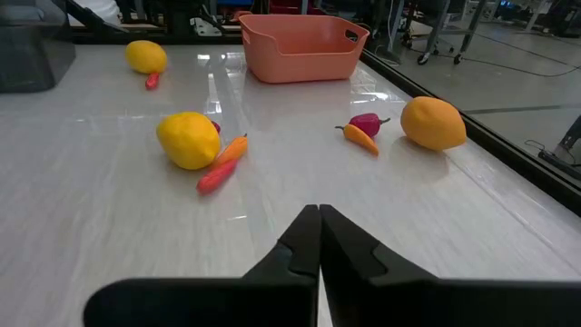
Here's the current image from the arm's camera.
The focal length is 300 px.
> Where would you grab the yellow lemon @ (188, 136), its left or right side, to pull it in toward the middle of the image?
Right.
> Which side of the yellow lemon do I nudge, left or right, so it ends up closer to the middle of the image?
Left.
